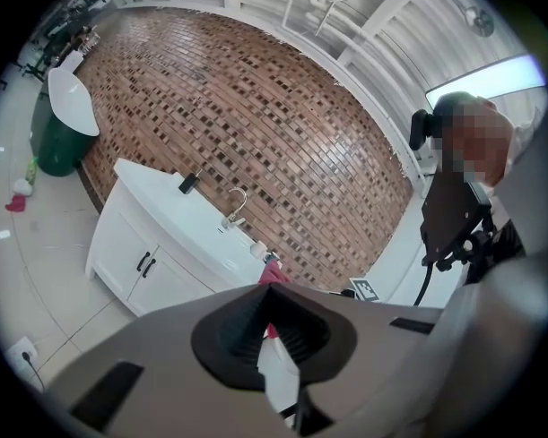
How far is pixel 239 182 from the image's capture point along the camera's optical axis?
3.075ft

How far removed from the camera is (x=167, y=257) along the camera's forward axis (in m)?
0.459

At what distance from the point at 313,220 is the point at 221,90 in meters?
1.325

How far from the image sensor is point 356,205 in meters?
1.162

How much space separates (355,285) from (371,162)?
4.625 feet

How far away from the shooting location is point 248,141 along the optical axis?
0.903 metres

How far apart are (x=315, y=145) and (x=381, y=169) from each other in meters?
0.831

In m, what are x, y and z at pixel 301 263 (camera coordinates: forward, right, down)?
(1.139, 0.242, 0.392)

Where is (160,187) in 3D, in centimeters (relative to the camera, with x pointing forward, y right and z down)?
(55.0, -57.4, -15.4)

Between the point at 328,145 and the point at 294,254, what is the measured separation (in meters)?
0.979

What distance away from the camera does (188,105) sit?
0.758 m

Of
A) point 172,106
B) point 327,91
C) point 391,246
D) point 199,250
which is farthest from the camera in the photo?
point 391,246

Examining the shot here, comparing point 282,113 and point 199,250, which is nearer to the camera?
point 199,250

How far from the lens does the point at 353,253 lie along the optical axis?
48.82 inches

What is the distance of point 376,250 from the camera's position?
1.309 m

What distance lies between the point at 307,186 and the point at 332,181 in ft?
0.799

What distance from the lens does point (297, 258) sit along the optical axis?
3.677ft

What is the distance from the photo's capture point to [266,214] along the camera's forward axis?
3.324 ft

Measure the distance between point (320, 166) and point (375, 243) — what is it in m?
1.050

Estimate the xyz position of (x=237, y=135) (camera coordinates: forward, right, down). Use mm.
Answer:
(879, -271, -616)

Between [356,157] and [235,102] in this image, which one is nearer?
[235,102]

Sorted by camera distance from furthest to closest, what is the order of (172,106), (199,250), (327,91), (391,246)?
(391,246) > (327,91) > (172,106) > (199,250)

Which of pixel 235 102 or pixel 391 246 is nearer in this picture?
pixel 235 102
